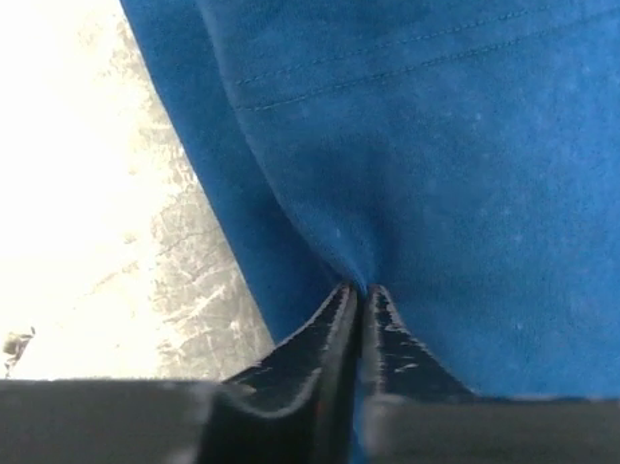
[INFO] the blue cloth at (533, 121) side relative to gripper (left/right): Right.
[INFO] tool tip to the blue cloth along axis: 48 mm.
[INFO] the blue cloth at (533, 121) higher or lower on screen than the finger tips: Higher.
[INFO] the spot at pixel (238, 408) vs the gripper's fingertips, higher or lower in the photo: Lower.
